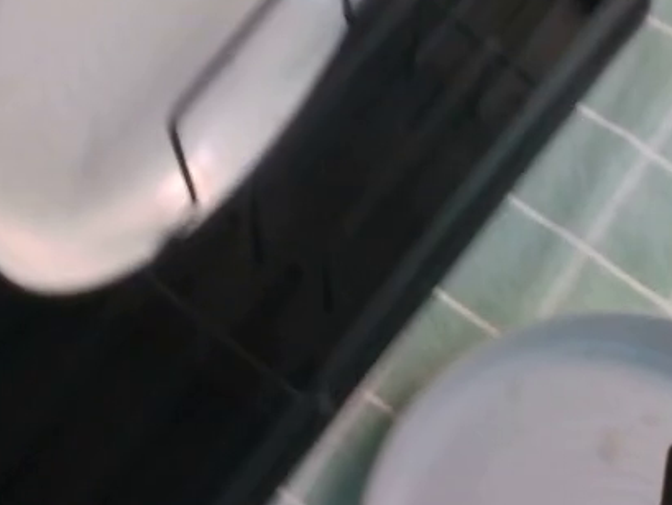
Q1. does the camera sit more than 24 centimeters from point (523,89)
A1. Yes

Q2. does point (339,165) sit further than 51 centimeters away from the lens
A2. No

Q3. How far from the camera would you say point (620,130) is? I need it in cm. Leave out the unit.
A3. 40.2

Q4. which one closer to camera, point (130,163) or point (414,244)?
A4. point (130,163)

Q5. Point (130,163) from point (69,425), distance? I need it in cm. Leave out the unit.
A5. 10.9

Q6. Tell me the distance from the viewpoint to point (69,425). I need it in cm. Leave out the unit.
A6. 37.1

